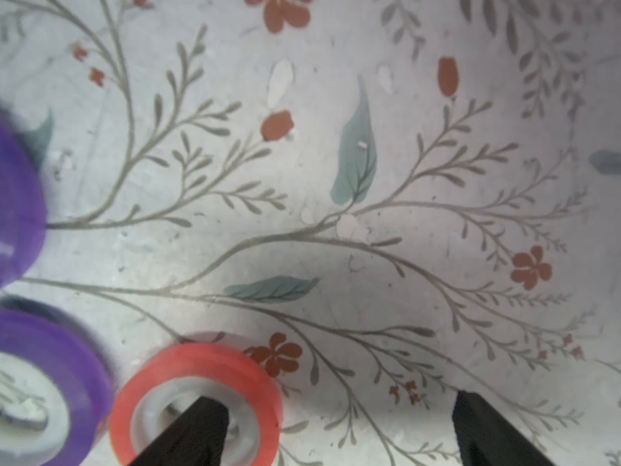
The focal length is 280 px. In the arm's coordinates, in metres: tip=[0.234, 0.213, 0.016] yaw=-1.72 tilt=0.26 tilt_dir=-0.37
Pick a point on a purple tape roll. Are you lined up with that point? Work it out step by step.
Purple tape roll: at (8, 348)
Spot straight below the gripper: (340, 396)
Offset right in the picture: about -0.096 m
Offset up in the picture: about 0.025 m
Picture right, in the arm's axes = (cos(yaw), sin(yaw)) = (cos(-1.72), sin(-1.72)) = (-0.149, -0.989)
Picture up, in the arm's axes = (-sin(yaw), cos(yaw)) = (0.989, -0.149)
Move = offset right * picture right + offset up * picture up = -0.096 * (-0.149, -0.989) + 0.025 * (0.989, -0.149) = (0.039, 0.091) m
Goal = tip + move = (0.234, 0.213) + (0.039, 0.091) = (0.273, 0.304) m
Length of the move = sqrt(0.039^2 + 0.091^2) = 0.099 m
Lined up (within 0.02 m)? 0.099 >= 0.02, so no
